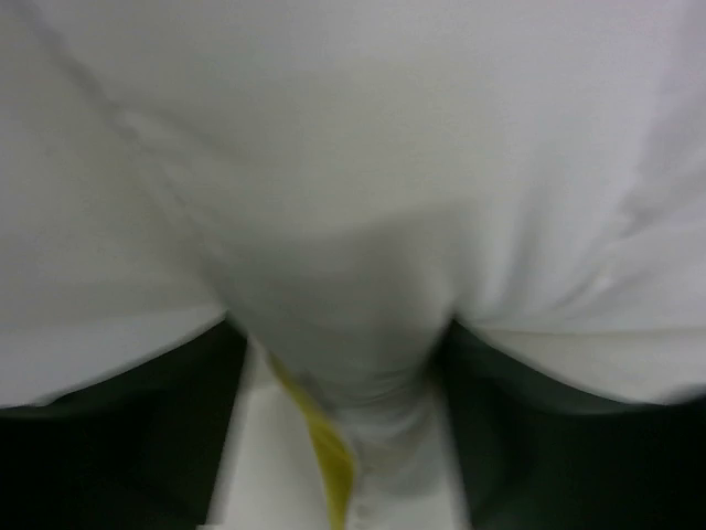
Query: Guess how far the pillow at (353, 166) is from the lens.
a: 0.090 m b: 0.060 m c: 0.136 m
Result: c
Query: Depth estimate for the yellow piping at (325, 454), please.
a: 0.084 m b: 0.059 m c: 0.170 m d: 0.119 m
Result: c
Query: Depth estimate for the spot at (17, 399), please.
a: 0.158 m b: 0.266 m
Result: a
